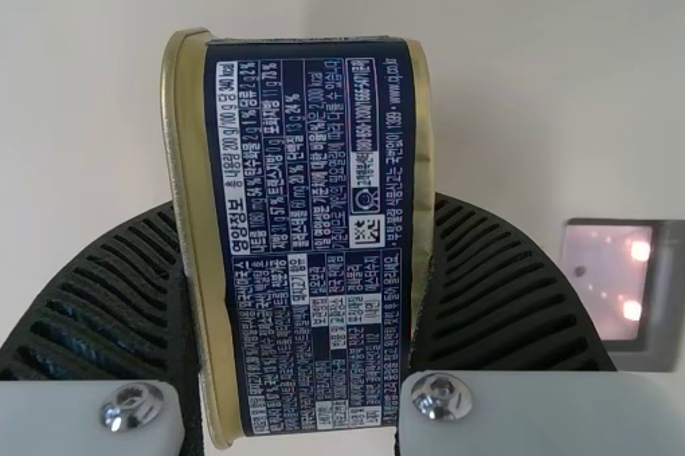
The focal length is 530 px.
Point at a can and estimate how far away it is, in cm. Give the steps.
Position in the image: (313, 235)
Opposite edges: (292, 41), (315, 431)
Span in pixels = sqrt((315 - 292)**2 + (431 - 41)**2) = 391 px
True span ~ 7.7 cm
Depth = focal length * true span / span in pixels = 530 * 7.7 / 391 = 10.4 cm
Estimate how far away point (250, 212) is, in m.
0.094
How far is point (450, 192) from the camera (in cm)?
19.0
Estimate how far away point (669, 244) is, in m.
0.197
